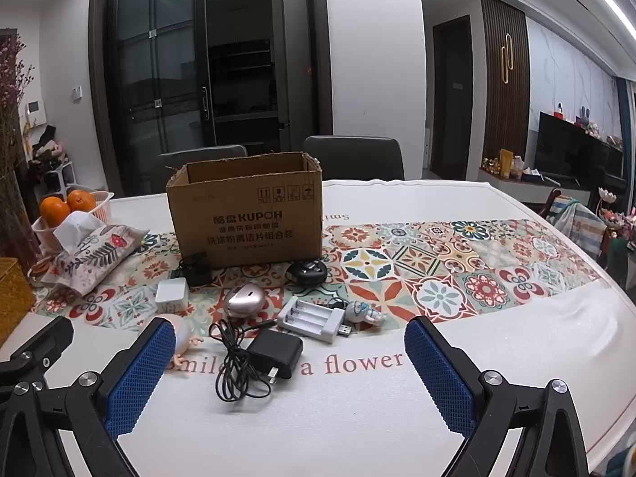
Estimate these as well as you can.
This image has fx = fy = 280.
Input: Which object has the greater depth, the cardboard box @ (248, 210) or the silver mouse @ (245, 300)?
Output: Between the cardboard box @ (248, 210) and the silver mouse @ (245, 300), the more distant from the lens is the cardboard box.
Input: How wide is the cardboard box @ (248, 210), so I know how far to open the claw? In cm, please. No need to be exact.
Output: In reality, the cardboard box @ (248, 210) is 22 centimetres wide.
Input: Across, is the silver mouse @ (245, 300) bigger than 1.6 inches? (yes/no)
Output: yes
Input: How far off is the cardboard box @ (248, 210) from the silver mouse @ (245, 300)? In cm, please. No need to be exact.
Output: Measured in 3D, the distance from the silver mouse @ (245, 300) to the cardboard box @ (248, 210) is 13 centimetres.
